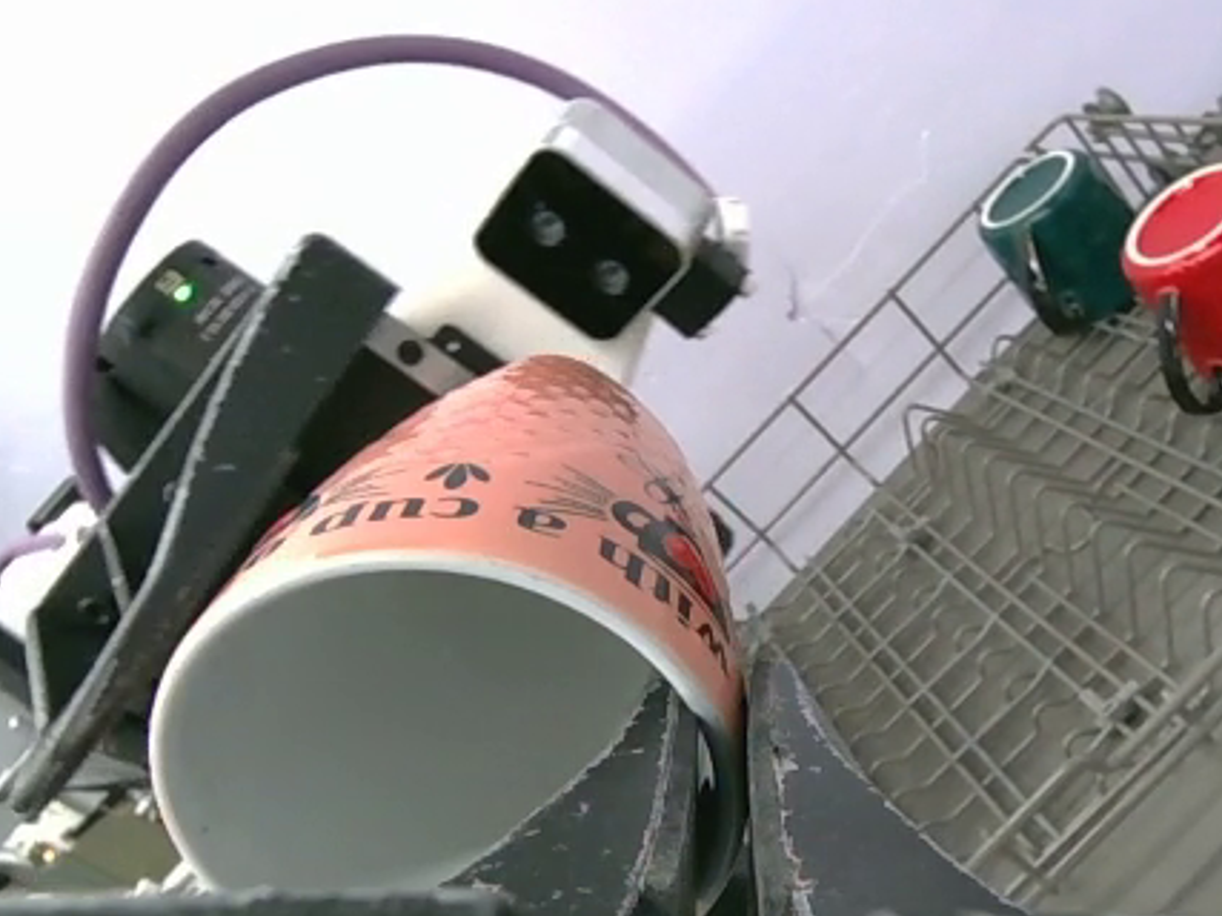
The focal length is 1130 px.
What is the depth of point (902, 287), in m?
0.84
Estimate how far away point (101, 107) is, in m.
0.67
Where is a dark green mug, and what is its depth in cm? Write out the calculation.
Pixel: (1054, 221)
Opposite edges: (1015, 171), (1120, 310)
Apparent size = sqrt((1120 - 1015)^2 + (310 - 171)^2) = 174 px
Physical size ≈ 11.6 cm
Depth = focal length * physical size / apparent size = 1130 * 11.6 / 174 = 75.3 cm
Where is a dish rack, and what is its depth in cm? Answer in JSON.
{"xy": [1028, 576], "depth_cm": 63.2}
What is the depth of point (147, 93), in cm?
67.3
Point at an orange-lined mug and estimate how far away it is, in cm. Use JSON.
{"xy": [450, 634], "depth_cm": 16.8}
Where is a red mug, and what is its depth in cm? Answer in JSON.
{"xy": [1211, 247], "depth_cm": 54.1}
